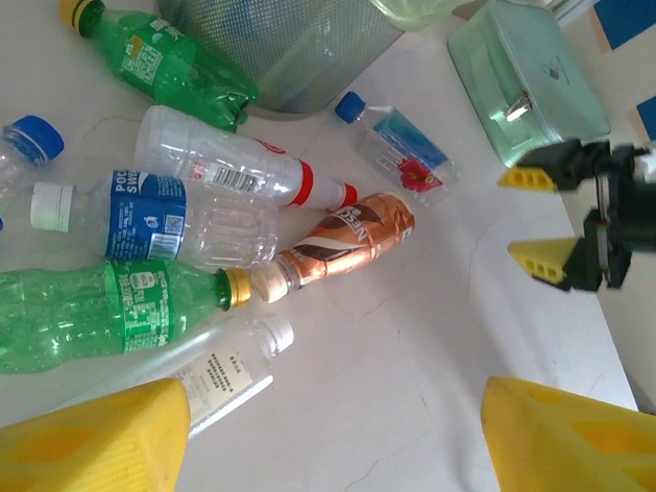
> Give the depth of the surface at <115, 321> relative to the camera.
24 centimetres or so.
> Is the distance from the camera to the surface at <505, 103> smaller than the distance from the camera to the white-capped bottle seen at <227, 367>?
No.
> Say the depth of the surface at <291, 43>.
It's roughly 32 centimetres from the lens.
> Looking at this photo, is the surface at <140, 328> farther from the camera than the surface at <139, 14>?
No.
